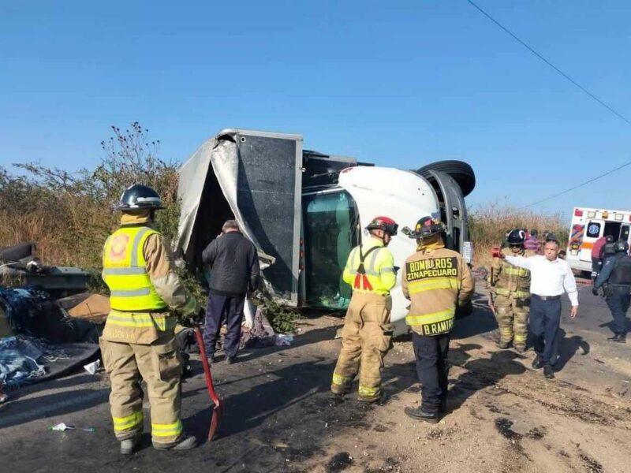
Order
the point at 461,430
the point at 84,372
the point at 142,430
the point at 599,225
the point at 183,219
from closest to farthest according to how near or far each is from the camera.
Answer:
the point at 142,430
the point at 461,430
the point at 84,372
the point at 183,219
the point at 599,225

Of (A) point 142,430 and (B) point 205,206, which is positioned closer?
(A) point 142,430

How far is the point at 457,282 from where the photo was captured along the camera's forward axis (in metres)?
4.40

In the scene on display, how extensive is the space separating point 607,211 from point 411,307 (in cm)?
1595

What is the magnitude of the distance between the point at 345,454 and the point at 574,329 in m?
7.10

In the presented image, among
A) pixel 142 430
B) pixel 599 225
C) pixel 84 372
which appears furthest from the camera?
pixel 599 225

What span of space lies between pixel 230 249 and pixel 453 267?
8.55ft

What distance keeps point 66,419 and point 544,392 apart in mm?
4605

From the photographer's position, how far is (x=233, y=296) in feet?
19.0

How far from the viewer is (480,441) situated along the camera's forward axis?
401 cm

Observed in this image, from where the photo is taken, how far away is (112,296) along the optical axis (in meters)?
3.45

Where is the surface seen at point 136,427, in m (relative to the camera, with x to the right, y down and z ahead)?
(-1.21, 1.29, 3.45)

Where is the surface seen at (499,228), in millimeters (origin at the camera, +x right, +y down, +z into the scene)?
(8220, -370, 22812)

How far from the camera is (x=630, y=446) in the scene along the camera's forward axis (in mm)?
4098

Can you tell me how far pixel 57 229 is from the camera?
1028 centimetres

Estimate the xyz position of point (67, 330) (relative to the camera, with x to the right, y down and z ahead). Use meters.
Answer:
(-2.93, 1.11, 6.03)

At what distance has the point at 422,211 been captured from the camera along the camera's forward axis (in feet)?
23.6

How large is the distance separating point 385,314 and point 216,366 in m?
2.13

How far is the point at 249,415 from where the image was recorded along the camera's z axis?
4.30 metres

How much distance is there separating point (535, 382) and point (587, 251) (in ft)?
45.0

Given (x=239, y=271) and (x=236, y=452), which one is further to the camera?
(x=239, y=271)

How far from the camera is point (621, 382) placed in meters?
6.10

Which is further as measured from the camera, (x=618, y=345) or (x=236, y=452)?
(x=618, y=345)
